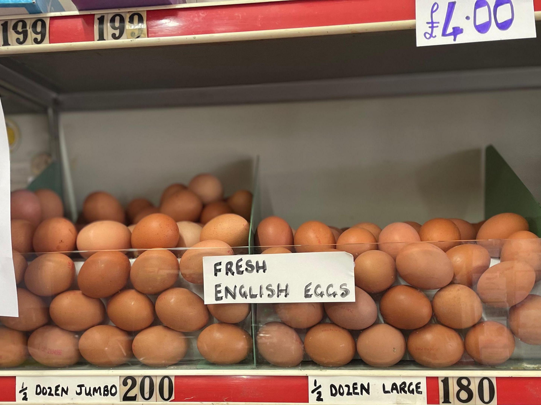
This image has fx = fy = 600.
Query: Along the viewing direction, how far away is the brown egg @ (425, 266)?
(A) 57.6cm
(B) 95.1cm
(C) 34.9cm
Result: A
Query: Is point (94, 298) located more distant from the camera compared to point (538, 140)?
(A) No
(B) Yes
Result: A
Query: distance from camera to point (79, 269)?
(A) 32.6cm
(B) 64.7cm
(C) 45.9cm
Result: B
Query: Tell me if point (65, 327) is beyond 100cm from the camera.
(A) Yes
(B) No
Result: B
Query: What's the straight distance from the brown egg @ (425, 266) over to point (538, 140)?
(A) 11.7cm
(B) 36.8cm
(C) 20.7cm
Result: B
